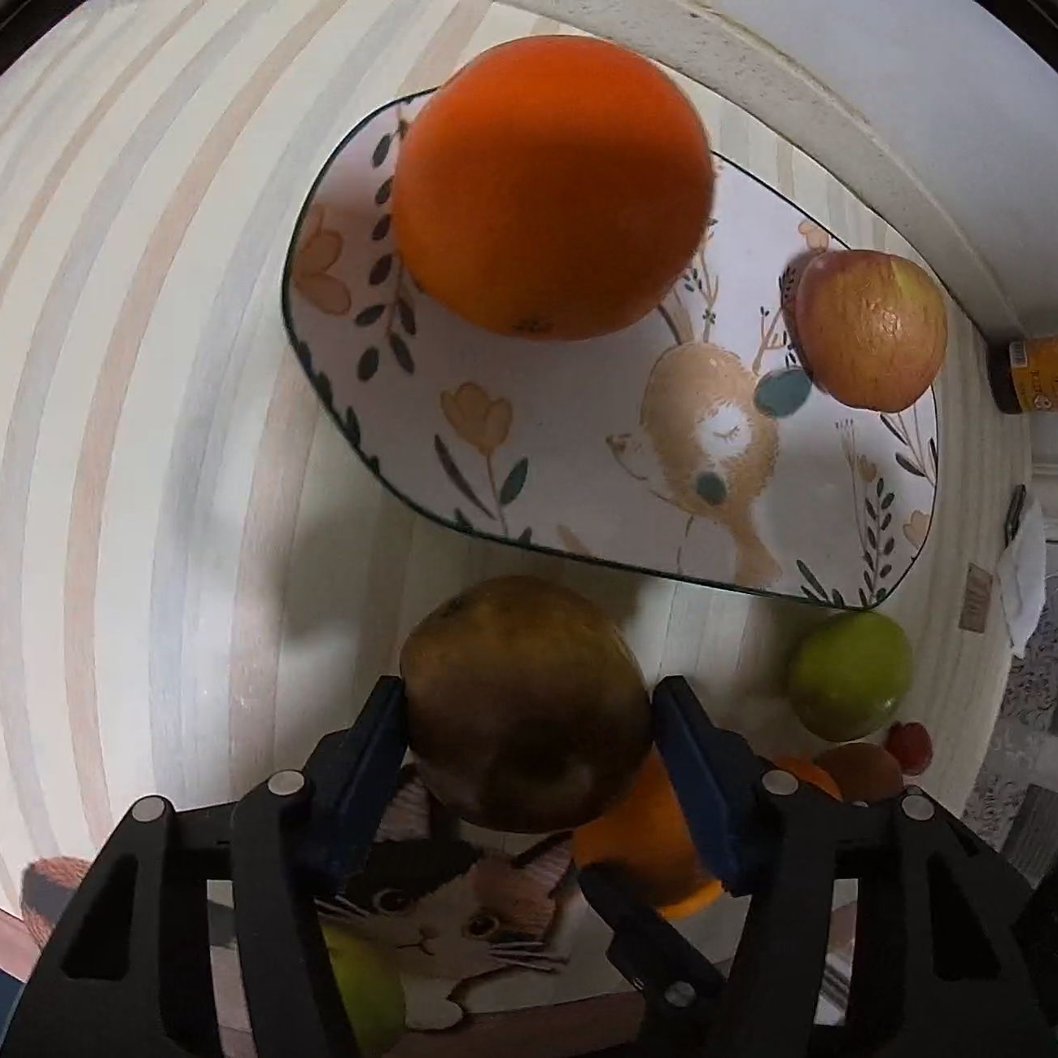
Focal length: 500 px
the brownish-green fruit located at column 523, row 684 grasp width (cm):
5.4
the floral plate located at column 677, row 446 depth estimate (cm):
15.7
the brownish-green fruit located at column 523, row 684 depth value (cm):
9.9
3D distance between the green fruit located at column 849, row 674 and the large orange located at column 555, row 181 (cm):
17.7
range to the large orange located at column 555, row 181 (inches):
2.8
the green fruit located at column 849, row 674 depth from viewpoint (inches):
6.0
